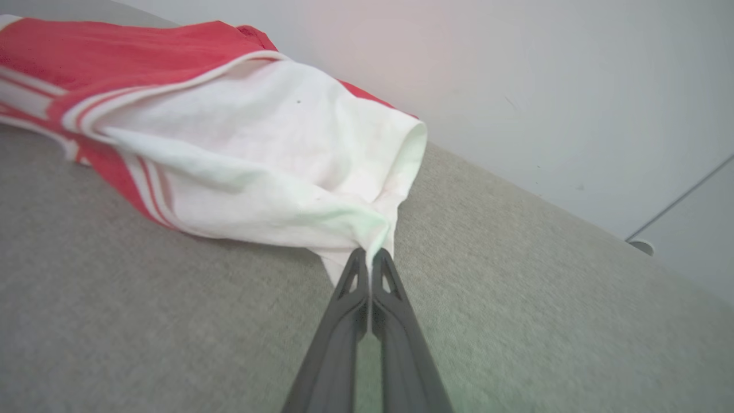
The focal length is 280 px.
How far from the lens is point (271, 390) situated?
0.374 ft

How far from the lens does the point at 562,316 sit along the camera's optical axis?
0.564 ft

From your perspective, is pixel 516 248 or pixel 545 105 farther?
pixel 545 105

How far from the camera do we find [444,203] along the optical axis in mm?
216

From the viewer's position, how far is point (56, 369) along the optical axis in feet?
0.34

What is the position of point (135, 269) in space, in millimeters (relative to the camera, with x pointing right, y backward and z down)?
(-109, -132, 30)

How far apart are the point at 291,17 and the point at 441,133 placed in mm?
293

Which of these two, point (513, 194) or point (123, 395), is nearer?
point (123, 395)

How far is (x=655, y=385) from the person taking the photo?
156 millimetres

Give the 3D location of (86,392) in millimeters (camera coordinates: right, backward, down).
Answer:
(-105, -101, 70)

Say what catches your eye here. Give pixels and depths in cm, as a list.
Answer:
- plain pale wall (545, 86): 34.6 cm

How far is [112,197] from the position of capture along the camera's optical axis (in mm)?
155

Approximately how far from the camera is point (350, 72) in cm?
44.5

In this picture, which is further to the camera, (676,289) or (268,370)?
(676,289)

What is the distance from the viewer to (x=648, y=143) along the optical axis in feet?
1.09

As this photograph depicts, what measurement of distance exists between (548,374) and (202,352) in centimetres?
16.8

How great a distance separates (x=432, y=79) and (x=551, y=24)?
14.8cm

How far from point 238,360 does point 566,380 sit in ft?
0.54
